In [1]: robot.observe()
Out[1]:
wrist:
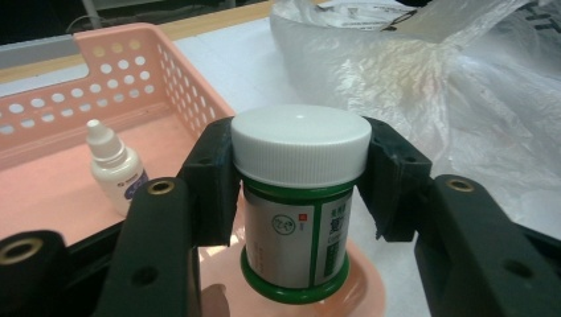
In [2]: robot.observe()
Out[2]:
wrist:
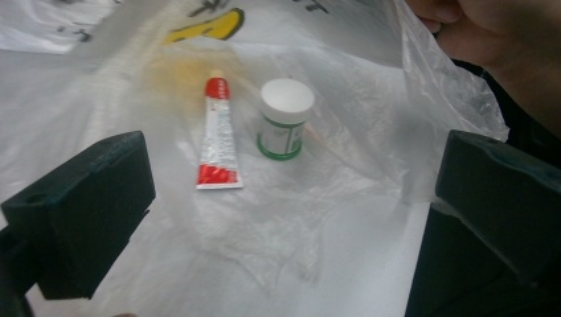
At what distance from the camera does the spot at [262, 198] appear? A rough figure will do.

approximately 22 centimeters

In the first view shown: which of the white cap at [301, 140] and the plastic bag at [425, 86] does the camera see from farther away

the plastic bag

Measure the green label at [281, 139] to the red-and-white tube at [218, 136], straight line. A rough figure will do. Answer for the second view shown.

approximately 5 centimeters

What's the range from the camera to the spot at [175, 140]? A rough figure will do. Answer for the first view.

approximately 28 centimeters

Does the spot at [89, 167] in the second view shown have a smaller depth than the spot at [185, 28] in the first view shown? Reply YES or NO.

YES

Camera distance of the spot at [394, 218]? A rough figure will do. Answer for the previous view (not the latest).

approximately 7 centimeters

